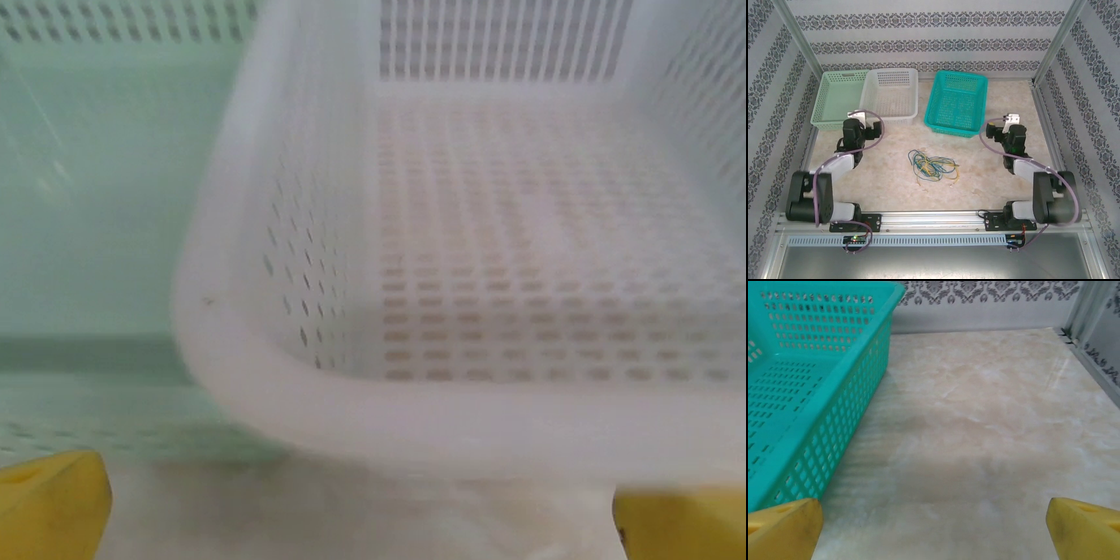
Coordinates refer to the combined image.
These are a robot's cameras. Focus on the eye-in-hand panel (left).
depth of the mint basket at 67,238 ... 28.0 cm
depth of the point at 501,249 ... 28.3 cm
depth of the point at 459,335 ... 24.8 cm
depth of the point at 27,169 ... 31.8 cm
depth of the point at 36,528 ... 7.3 cm
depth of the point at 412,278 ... 26.8 cm
